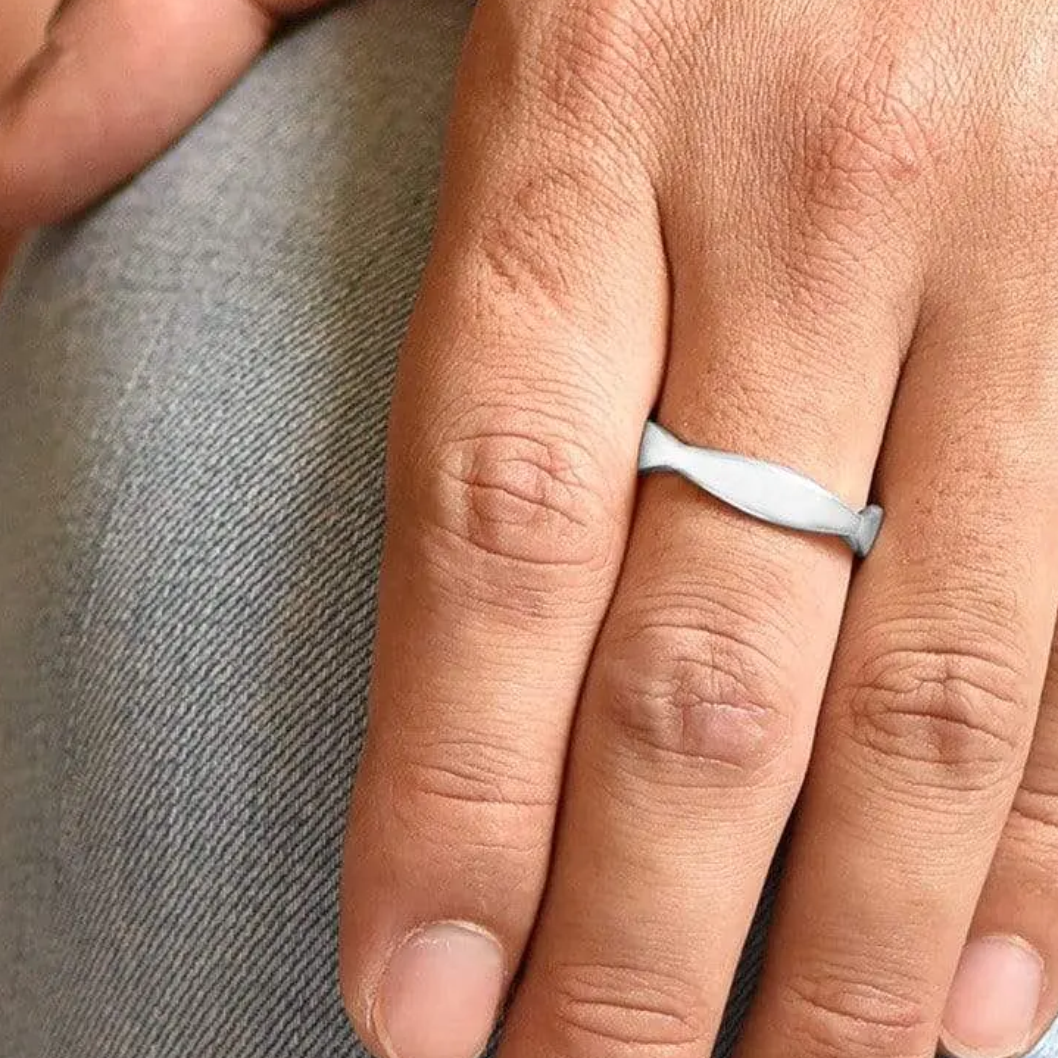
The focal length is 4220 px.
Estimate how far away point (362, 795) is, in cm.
35.6
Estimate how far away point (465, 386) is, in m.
0.36
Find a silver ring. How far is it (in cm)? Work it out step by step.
Pixel: (762, 490)
Opposite edges: (645, 443), (874, 531)
Apparent span = √((874 - 645)² + (531 - 443)²) = 245 px
Physical span ≈ 2.1 cm
Distance = focal length × physical span / apparent span = 4220 × 2.1 / 245 = 36.2 cm
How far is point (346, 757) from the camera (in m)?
0.36
